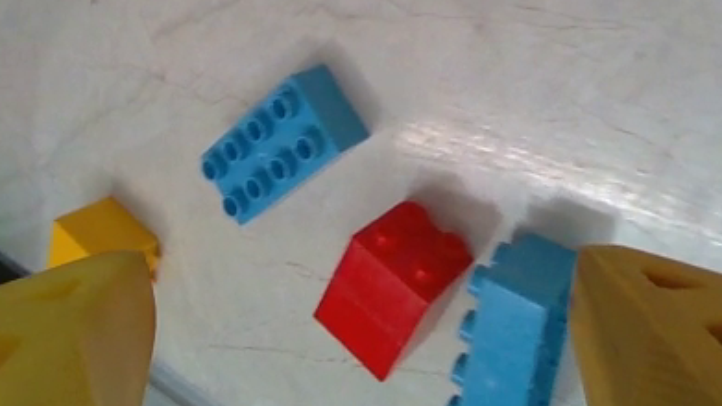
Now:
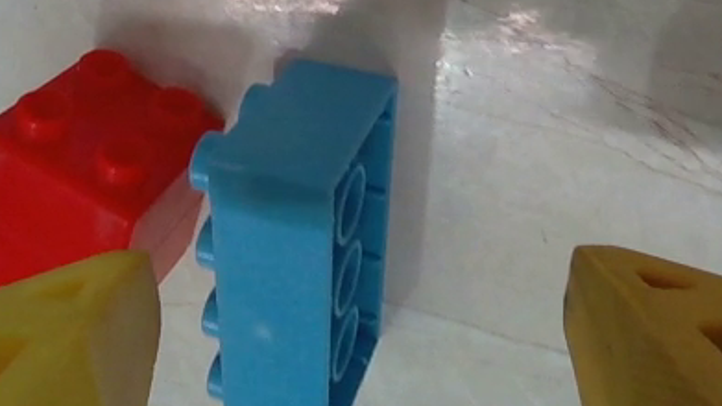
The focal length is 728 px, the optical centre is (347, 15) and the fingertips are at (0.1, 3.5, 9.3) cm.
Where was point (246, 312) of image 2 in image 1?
[484, 370]
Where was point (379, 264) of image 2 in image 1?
[555, 369]
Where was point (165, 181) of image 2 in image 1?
[444, 285]
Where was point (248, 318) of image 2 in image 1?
[484, 374]
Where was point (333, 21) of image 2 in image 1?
[552, 215]
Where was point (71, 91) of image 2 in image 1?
[396, 223]
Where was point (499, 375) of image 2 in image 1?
out of view
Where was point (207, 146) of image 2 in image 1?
[477, 269]
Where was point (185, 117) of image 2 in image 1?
[457, 251]
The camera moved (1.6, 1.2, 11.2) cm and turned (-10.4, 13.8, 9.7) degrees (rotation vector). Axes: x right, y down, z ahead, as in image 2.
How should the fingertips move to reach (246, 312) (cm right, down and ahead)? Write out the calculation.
In image 1: (484, 370)
Lens distortion: small
Without the rotation = (484, 370) rotated by (10.4, -13.8, -9.7) degrees = (346, 201)
Shift in y = 201 - 312 = -111 px
Pixels from centre = 201 - 15 = 186 px
Depth = (focal length * move down - pixels from centre * move ahead) / shift = (728 * 1.2 - 186 * 11.2) / (-111) = (873.6 - 2083.2) / (-111) = -1209.6 / (-111) = 10.9 cm
Right of the camera = (x - centre x) * depth / focal length = (246 - 347) * 10.9 / 728 = -1.5 cm
Down from the camera = (y - centre y) * depth / focal length = (312 - 15) * 10.9 / 728 = 4.4 cm
From the fingertips = (right, down, depth) - fingertips = (-1.5, 4.4, 10.9) - (0.1, 3.5, 9.3) = (-1.6, 0.9, 1.6) cm
Between the fingers? maybe
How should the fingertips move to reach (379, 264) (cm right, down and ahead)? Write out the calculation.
In image 1: (555, 369)
Lens distortion: small
Without the rotation = (555, 369) rotated by (10.4, -13.8, -9.7) degrees = (407, 185)
Shift in y = 185 - 264 = -79 px
Pixels from centre = 185 - 15 = 170 px
Depth = (focal length * move down - pixels from centre * move ahead) / shift = (728 * 1.2 - 170 * 11.2) / (-79) = (873.6 - 1904) / (-79) = -1030.4 / (-79) = 13.0 cm
Right of the camera = (x - centre x) * depth / focal length = (379 - 347) * 13.0 / 728 = 0.6 cm
Down from the camera = (y - centre y) * depth / focal length = (264 - 15) * 13.0 / 728 = 4.4 cm
From the fingertips = (right, down, depth) - fingertips = (0.6, 4.4, 13.0) - (0.1, 3.5, 9.3) = (0.5, 0.9, 3.7) cm
Between the fingers? no
